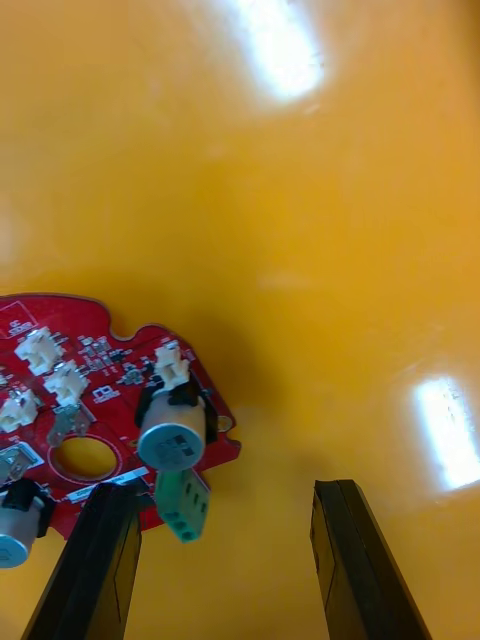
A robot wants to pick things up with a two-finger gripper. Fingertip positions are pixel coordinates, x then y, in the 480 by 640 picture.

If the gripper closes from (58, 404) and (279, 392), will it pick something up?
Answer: Yes

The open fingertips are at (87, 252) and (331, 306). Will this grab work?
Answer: No

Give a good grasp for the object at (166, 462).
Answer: [[120, 390], [225, 419]]

